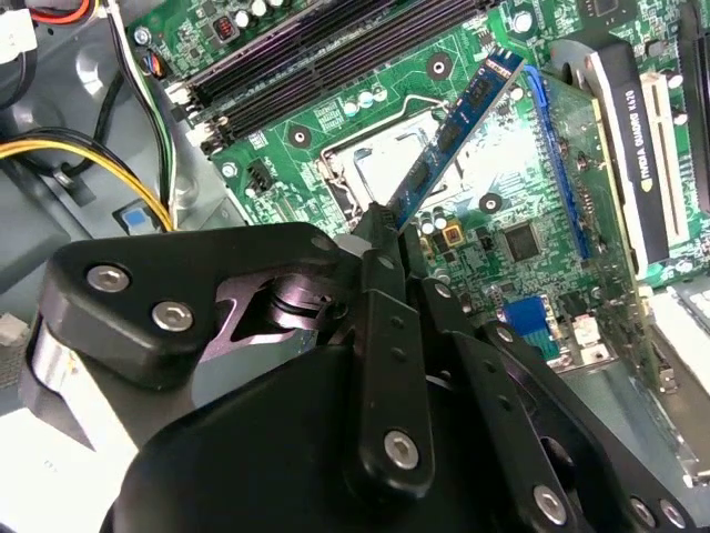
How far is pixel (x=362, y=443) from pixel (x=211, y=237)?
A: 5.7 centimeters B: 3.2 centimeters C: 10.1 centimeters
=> A
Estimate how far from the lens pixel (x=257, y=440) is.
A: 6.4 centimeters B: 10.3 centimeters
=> A
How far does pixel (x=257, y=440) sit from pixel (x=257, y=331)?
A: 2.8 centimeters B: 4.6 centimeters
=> B
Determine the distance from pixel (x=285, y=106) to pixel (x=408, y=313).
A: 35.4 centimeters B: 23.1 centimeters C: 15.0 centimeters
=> C
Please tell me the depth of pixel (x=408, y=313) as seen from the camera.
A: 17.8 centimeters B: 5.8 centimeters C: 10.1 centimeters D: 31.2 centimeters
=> C
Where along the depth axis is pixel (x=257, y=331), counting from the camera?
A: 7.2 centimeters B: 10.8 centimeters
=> B
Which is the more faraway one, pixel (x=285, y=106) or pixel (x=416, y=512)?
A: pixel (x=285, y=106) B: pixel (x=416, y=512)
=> A
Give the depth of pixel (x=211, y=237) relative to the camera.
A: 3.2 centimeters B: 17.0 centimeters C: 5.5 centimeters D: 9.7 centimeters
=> D
